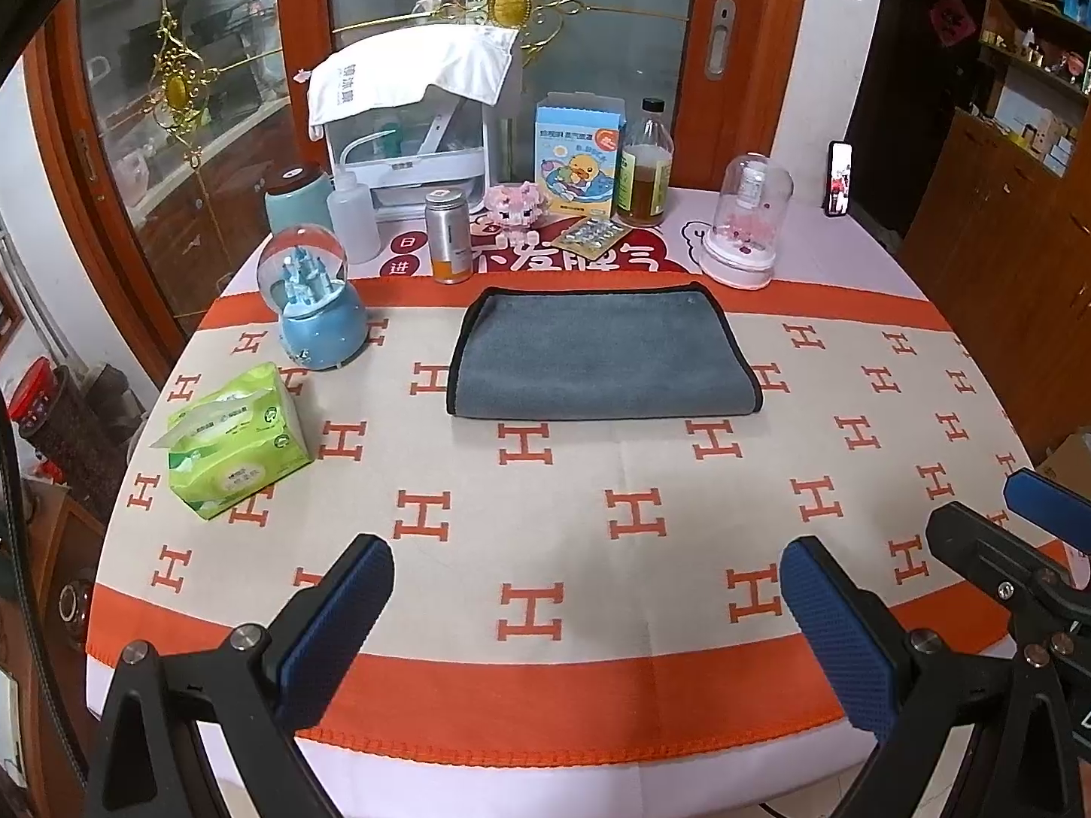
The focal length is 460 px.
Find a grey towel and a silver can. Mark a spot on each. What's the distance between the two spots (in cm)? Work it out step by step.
Grey towel: pixel (574, 355), depth ≈ 45.7 cm
Silver can: pixel (448, 226), depth ≈ 49.1 cm
Difference in the image plane ≈ 21.6 cm
Depth difference = 49.1 − 45.7 = 3.4 cm
Straight-line distance = √(difference in the image plane² + depth difference²) = √(21.6² + 3.4²) = 21.9 cm
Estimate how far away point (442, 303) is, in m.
0.521
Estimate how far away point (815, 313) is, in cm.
56.0
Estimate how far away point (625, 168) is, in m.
0.600
